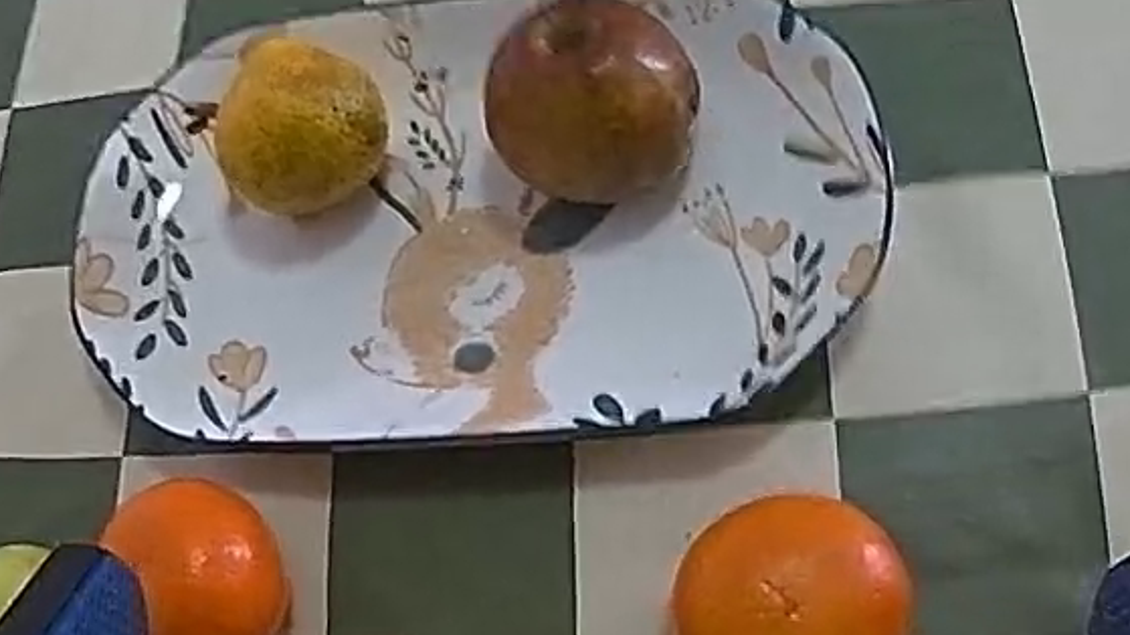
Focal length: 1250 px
> If a detector's box for the brownish-red apple landed squarely on the yellow citrus, is the box displaced to the right or left of where it belongs?
left
> Working leftmost-first in the camera view, which should be grasped before the other, the yellow citrus or the brownish-red apple?
the yellow citrus
